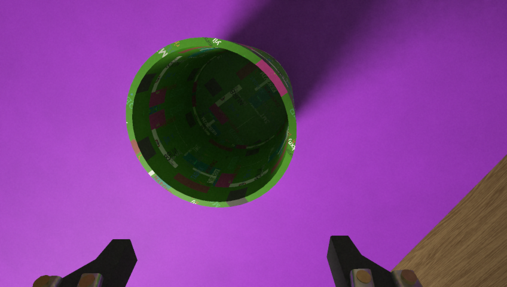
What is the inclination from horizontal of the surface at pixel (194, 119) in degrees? 89 degrees
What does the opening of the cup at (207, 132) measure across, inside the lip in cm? 8.3 cm
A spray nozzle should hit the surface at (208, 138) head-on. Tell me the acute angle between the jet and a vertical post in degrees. 89 degrees
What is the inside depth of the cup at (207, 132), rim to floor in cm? 9.3 cm
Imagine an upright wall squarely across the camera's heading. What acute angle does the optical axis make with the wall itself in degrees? 21 degrees
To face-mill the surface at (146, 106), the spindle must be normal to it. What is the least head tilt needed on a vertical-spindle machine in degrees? 90 degrees
